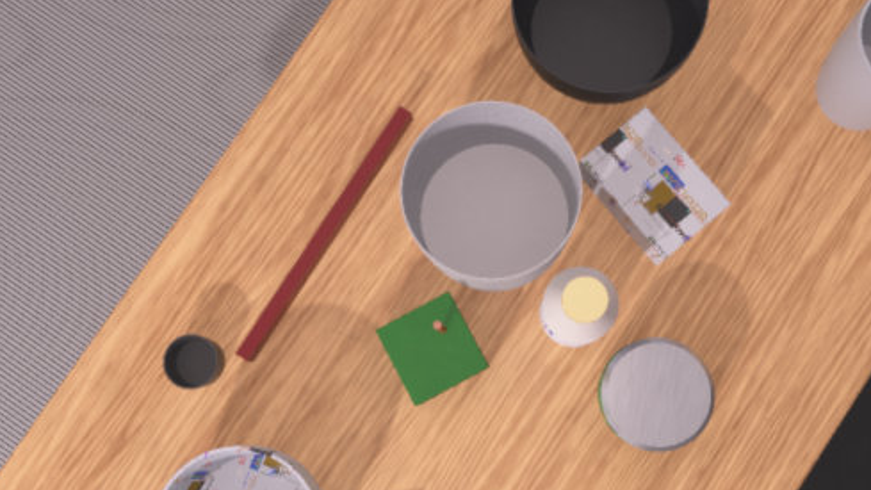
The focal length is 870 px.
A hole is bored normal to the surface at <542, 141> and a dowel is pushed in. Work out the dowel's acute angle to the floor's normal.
88 deg

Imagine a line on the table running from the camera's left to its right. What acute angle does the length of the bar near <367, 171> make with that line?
57 deg

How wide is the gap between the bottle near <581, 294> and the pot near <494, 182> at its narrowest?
1.0 centimeters

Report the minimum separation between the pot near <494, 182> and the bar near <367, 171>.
3.7 centimeters

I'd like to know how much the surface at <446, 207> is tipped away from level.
0 deg

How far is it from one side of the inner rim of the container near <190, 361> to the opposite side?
3.9 centimeters

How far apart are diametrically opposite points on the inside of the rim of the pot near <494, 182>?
12.2 centimeters

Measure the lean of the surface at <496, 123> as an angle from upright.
1 deg

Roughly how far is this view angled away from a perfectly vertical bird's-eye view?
11 deg

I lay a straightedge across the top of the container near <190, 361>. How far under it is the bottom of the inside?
2.0 centimeters

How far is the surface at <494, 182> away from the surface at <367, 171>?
10.0 centimeters

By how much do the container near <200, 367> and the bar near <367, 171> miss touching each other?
1.2 centimeters

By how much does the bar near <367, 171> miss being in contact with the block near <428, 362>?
7.2 centimeters

